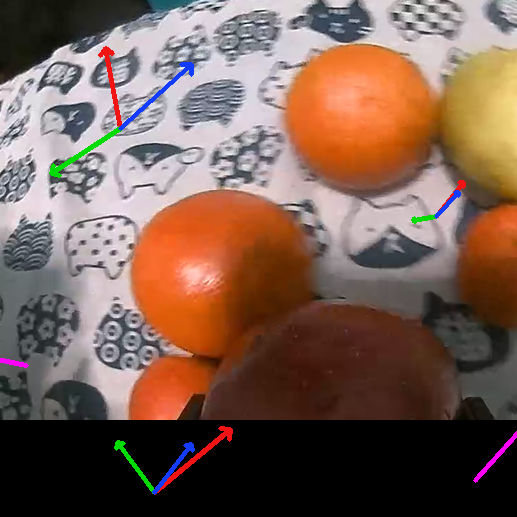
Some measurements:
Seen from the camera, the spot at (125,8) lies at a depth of 24.2 inches.
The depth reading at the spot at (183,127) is 9.4 inches.
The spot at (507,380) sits 5.1 inches from the camera.
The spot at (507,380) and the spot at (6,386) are 9.2 inches apart.
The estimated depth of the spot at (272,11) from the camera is 9.4 inches.
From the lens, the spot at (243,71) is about 9.4 inches away.
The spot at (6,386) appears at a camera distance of 7.2 inches.
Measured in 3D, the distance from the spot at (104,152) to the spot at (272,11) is 5.0 inches.
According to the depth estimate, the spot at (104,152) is 9.6 inches from the camera.
